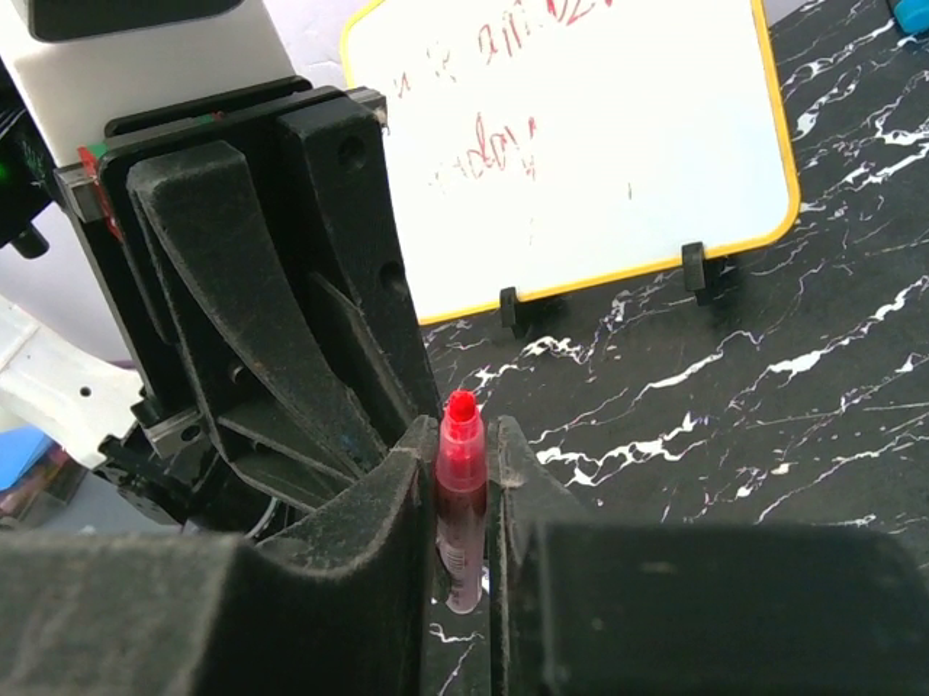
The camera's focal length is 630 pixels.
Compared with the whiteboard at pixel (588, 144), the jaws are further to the left in the image.
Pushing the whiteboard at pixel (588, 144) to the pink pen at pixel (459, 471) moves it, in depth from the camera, closer
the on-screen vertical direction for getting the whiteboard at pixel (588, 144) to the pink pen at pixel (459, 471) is down
